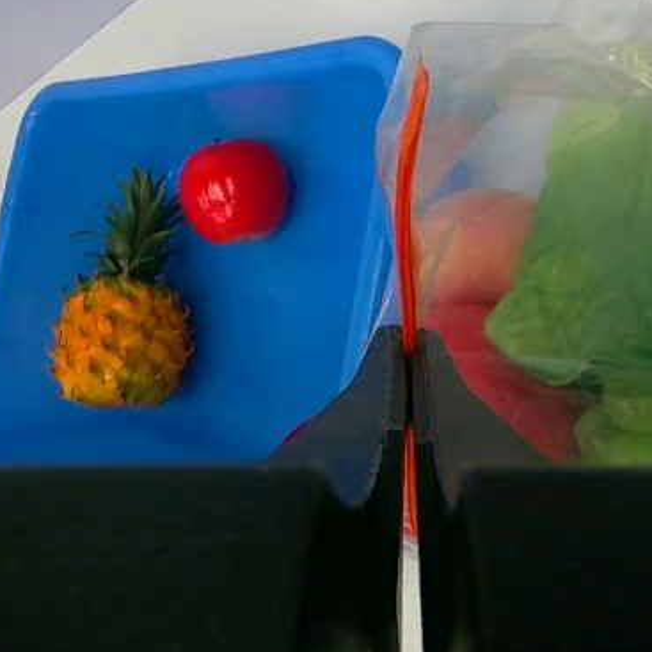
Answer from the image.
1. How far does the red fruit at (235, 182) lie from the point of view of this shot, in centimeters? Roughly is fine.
Its depth is about 49 cm.
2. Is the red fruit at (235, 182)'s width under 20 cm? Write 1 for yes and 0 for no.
1
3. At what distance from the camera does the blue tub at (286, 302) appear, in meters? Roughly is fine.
Looks like 0.53 m.
